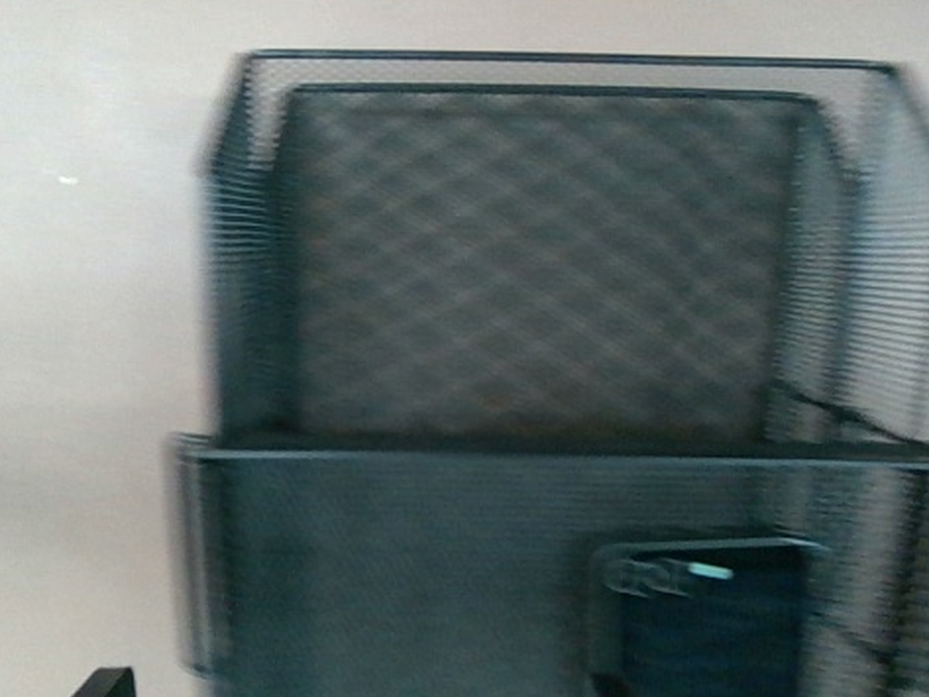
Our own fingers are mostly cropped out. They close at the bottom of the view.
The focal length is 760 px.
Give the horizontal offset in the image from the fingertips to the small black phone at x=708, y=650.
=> 0.111 metres right
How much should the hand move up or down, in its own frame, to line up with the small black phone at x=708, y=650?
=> 0.031 metres down
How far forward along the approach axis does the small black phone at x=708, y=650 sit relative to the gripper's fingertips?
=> 0.090 metres
